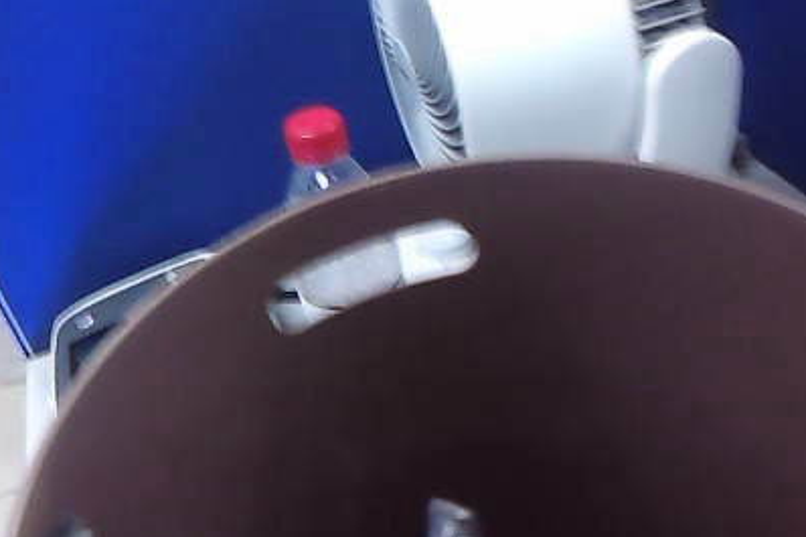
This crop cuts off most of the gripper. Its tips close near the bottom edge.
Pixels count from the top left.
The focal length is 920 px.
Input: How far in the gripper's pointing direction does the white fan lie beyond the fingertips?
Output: 38.5cm
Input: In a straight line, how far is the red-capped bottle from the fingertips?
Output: 39.8cm
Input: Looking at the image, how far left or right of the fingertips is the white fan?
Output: right by 9.9cm
